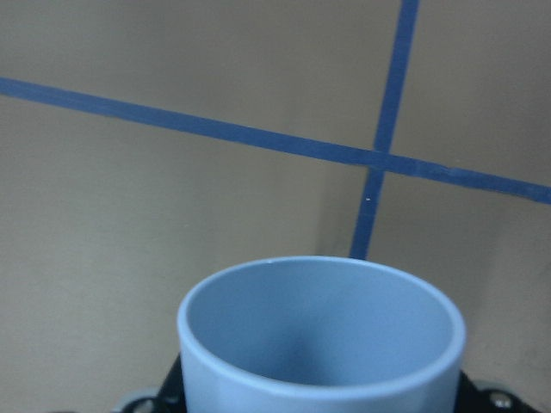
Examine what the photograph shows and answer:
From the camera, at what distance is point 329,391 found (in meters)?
0.092

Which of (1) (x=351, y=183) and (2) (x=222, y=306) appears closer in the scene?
(2) (x=222, y=306)

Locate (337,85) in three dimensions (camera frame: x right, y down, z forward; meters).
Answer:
(0.035, -0.069, 0.226)

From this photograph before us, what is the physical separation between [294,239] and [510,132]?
0.449ft

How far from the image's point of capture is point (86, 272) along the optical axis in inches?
9.26

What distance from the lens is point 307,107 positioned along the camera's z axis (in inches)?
8.93

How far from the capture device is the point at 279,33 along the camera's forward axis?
0.224m

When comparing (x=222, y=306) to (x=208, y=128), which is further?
(x=208, y=128)

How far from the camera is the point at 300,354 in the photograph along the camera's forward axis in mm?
155

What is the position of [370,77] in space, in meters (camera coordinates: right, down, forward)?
(0.053, -0.074, 0.225)

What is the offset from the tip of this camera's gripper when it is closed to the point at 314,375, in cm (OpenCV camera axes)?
(0.3, 0.7, -0.5)

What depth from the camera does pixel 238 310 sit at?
0.521 feet

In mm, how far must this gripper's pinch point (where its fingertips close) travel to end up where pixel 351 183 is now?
104

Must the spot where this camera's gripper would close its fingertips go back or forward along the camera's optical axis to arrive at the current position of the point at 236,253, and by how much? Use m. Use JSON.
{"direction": "forward", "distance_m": 0.073}

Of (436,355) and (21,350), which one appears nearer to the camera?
(436,355)

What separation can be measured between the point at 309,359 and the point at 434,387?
0.186 ft

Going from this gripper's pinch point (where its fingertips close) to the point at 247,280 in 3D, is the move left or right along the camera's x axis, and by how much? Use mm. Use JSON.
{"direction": "left", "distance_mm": 24}

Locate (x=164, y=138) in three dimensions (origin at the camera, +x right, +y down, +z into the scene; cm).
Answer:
(-6.4, -3.9, 22.9)

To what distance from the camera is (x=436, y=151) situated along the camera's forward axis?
0.748 ft

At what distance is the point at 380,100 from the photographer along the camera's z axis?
22.6cm

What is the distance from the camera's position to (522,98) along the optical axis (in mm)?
225

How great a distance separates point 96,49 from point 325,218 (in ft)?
0.529

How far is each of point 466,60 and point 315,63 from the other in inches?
3.33

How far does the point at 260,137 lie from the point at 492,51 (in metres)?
0.139

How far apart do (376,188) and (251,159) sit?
0.074 metres
